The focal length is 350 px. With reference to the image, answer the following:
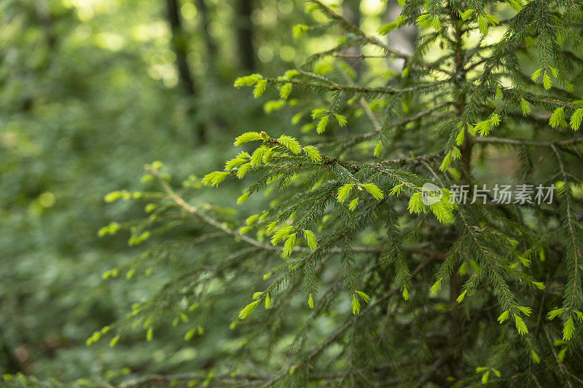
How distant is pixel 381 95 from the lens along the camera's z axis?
166 centimetres

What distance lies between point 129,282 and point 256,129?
288cm

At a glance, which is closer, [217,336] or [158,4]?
[217,336]

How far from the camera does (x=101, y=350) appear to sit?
4176mm

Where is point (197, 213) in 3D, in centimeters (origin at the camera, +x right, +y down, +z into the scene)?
(-61, 13, 225)

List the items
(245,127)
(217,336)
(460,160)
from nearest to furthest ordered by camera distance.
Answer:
1. (460,160)
2. (217,336)
3. (245,127)

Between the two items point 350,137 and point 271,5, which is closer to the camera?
point 350,137

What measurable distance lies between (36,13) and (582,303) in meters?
9.14

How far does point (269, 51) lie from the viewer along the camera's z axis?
12.8 m

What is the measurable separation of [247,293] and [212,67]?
5.59 m

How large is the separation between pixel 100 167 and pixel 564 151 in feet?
20.4

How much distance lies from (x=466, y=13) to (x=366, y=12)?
10.9 m

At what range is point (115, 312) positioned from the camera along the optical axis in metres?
5.16

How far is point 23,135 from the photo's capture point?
242 inches

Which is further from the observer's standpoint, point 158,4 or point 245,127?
point 158,4

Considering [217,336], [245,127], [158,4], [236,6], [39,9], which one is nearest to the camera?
[217,336]

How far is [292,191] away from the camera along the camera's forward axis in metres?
2.14

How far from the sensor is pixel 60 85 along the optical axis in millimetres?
5980

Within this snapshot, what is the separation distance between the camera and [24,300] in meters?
5.41

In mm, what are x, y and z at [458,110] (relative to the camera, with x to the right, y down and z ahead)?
(840, -421, 1739)

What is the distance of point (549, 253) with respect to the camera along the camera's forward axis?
1.65 metres

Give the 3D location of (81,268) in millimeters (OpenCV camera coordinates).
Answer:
(-2649, 940, 4379)

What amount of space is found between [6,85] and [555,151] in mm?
7256
